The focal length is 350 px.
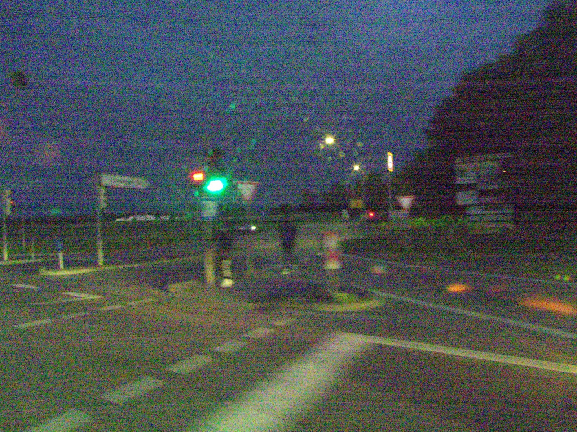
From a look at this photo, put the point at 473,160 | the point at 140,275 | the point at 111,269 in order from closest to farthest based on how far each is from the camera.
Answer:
1. the point at 140,275
2. the point at 111,269
3. the point at 473,160

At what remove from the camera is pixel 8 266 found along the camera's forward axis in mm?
15814

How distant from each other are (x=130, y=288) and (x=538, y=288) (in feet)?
33.5

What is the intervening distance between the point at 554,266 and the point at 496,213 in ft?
38.9

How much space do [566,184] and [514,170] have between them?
361 cm

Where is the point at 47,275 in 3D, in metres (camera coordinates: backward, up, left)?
(-12.59, -2.04, 8.60)

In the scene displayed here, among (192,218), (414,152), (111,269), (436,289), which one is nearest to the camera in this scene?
(436,289)

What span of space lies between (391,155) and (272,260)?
38510 millimetres

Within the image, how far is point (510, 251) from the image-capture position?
55.4 feet

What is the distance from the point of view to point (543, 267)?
10.9 m

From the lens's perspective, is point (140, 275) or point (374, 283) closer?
point (374, 283)

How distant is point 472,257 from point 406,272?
4.78 m

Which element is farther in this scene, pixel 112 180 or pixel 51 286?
pixel 112 180

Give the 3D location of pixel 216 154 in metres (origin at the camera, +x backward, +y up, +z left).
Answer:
(-9.39, 1.57, 1.89)

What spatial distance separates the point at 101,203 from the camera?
48.5ft

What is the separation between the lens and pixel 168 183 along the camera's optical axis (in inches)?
663

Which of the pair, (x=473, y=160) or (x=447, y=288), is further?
(x=473, y=160)

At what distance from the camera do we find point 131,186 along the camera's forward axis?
52.5 ft

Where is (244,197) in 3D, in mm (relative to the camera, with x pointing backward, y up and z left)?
(-11213, 560, 1388)

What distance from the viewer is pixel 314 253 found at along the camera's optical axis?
19.5m

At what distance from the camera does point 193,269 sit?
44.7 feet

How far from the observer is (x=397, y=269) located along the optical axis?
1256cm

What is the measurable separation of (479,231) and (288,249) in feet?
53.3
